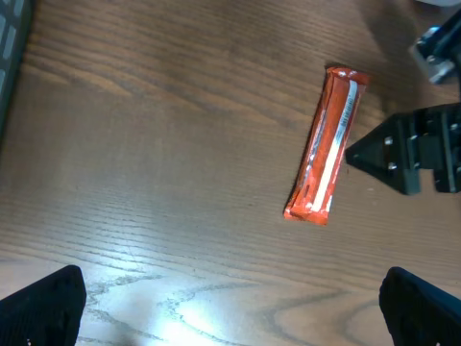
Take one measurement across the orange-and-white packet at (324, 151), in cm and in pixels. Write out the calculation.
Physical size ≈ 17.8 cm
Endpoints: (304, 220), (349, 69)
Size in the image = √((349 − 304)² + (220 − 69)²) = 158 px
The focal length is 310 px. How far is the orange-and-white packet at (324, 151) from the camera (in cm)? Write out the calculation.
Depth = focal length × physical size / size in the image = 310 × 17.8 / 158 = 34.9 cm
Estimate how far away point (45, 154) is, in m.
0.308
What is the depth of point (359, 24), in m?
0.367
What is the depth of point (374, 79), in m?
0.374
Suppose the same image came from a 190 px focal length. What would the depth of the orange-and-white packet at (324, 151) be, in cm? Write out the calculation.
Depth = focal length × physical size / size in the image = 190 × 17.8 / 158 = 21.4 cm
